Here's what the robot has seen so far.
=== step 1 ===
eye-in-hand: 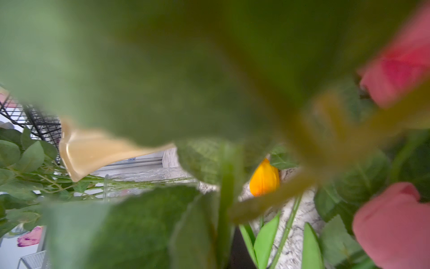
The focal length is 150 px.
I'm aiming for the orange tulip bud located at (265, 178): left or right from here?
The orange tulip bud located at (265, 178)? right.
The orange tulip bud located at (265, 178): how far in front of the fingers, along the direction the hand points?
About 68 mm.
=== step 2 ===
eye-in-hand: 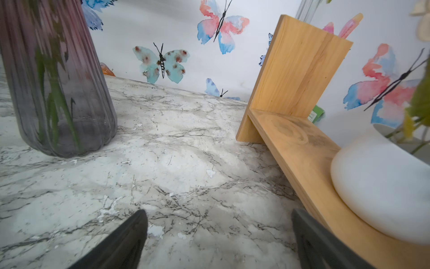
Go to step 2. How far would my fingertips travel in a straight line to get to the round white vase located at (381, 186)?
About 152 mm straight-line.
